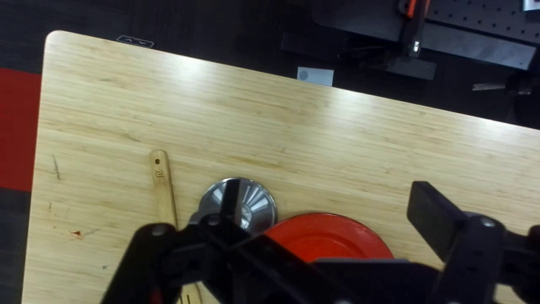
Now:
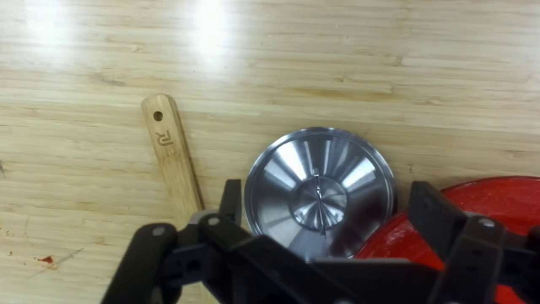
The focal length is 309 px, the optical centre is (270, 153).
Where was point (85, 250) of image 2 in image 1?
[102, 229]
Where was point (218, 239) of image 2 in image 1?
on the gripper
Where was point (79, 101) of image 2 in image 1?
[113, 147]
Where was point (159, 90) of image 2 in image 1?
[159, 147]
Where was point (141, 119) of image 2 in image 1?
[147, 161]
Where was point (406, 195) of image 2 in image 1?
[282, 216]
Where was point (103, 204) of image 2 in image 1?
[117, 204]
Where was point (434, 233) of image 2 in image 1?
on the gripper
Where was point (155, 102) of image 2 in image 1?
[156, 154]
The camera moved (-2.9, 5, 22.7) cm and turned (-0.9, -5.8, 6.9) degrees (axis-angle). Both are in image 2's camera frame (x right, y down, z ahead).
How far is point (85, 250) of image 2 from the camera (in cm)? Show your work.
Match in image 1: (102, 229)
Lens distortion: small
Corrected for the turn = (102, 229) rotated by (0.9, 5.8, -6.9) degrees = (150, 237)
Shift in x = 150 - 85 = 65 px
Pixels from centre = 150 - 270 = -120 px
Depth = (focal length · move right - pixels from centre · move ahead) / shift = (309 · (-2.9) - (-120) · 22.7) / 65 = (-896.1 - (-2724)) / 65 = 1827.9 / 65 = 28.1 cm
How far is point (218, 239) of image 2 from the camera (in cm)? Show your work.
Match in image 1: it moves with the camera, so can't triangulate
Depth ≈ 10.4 cm
